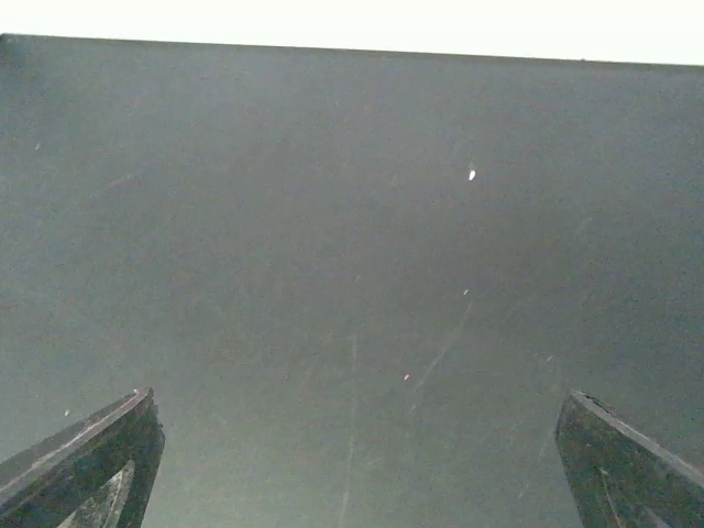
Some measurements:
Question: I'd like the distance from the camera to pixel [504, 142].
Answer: 38.3 centimetres

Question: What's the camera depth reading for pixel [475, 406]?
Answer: 28.7 centimetres

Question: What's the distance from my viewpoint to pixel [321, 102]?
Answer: 45.7 centimetres

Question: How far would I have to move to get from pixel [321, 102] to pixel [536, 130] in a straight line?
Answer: 21.6 centimetres

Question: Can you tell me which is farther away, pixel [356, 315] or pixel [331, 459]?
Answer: pixel [356, 315]

